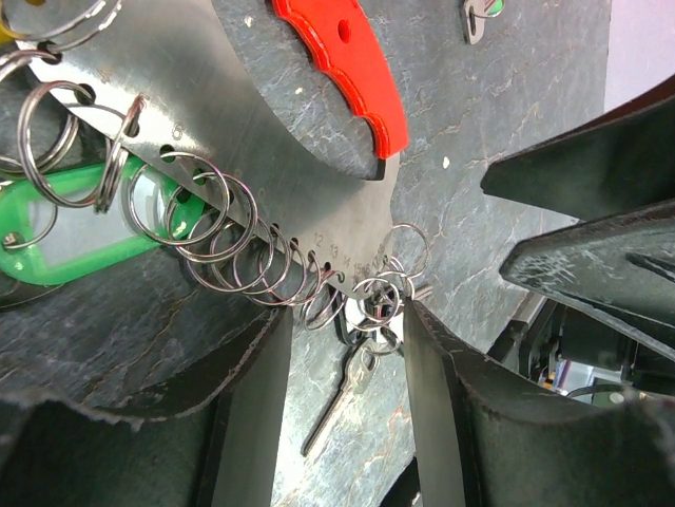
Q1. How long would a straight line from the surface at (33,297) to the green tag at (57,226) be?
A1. 1.6 cm

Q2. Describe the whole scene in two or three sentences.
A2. A flat metal plate with a red grip lies over a grey, marble-patterned surface, with numbered holes along its edge holding many metal rings. A green plastic tag is at the left, and at least one key hangs near the plate's lower corner. Dark gripper fingers reach in from the bottom and right of the view.

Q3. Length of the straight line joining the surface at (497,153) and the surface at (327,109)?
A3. 17.2 cm

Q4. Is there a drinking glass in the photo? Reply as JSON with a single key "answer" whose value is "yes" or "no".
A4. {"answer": "no"}

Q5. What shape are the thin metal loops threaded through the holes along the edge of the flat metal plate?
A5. They are round.

